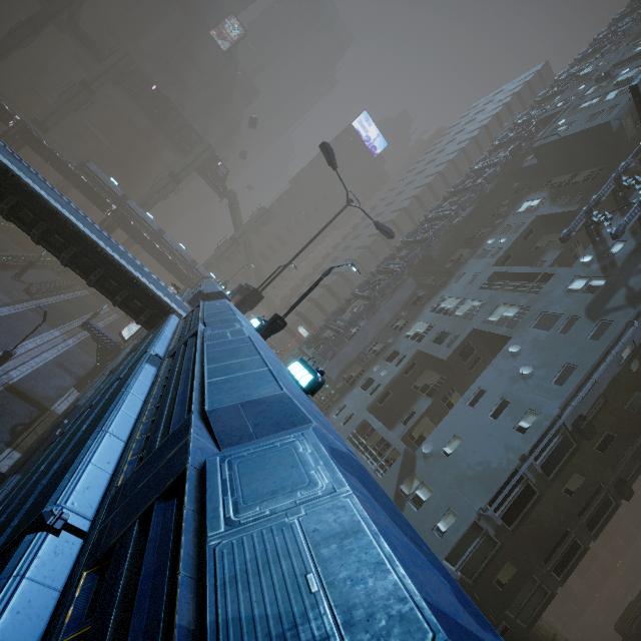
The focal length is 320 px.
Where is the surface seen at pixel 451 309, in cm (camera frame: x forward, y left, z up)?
(2516, -1026, 83)

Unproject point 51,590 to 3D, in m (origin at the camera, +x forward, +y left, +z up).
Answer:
(2.45, 2.06, -2.06)

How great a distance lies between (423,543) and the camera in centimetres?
264

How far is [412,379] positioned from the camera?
2466 centimetres

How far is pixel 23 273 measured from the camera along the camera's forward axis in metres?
33.3

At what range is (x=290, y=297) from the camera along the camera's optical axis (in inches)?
2356

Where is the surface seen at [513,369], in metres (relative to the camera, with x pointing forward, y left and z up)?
(17.61, -10.59, -2.67)

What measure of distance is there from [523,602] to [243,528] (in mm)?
22350

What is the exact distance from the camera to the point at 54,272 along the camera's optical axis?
42656 mm

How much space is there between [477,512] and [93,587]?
51.5 feet

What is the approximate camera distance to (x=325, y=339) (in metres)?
30.8

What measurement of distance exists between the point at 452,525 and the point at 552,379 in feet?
27.8

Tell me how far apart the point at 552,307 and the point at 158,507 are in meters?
22.1

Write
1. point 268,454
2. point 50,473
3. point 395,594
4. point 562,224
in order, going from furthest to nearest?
point 562,224 > point 50,473 > point 268,454 > point 395,594

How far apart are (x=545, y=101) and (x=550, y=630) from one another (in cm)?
5511

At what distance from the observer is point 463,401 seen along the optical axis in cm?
1833

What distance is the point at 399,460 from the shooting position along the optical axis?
18.4 m

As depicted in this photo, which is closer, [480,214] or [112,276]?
[112,276]

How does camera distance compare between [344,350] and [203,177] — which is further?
[203,177]

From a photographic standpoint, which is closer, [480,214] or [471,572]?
[471,572]

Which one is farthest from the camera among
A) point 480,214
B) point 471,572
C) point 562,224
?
point 480,214

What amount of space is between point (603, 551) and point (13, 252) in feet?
299

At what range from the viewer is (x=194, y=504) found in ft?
7.33
